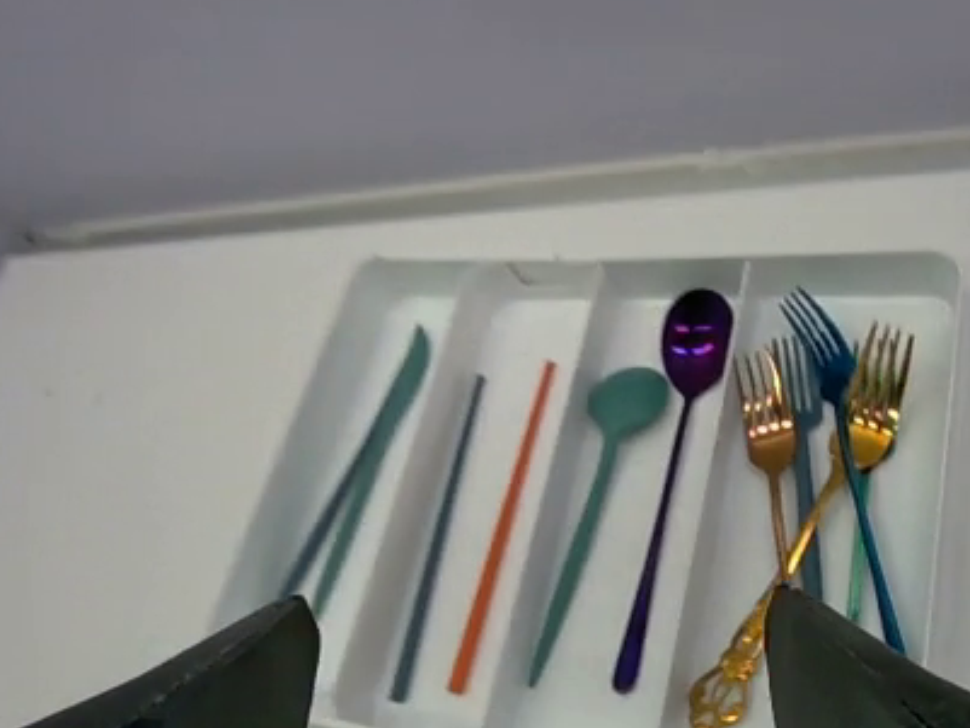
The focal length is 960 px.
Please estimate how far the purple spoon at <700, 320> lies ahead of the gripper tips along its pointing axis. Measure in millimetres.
298 mm

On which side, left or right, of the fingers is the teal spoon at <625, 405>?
right

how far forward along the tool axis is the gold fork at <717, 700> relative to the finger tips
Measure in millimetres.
116 mm

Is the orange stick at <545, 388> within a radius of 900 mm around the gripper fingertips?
yes

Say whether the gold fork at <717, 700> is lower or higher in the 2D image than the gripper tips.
lower

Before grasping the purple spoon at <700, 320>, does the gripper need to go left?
no

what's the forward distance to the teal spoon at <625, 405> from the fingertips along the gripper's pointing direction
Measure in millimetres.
272 mm

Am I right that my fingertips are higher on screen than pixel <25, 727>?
yes

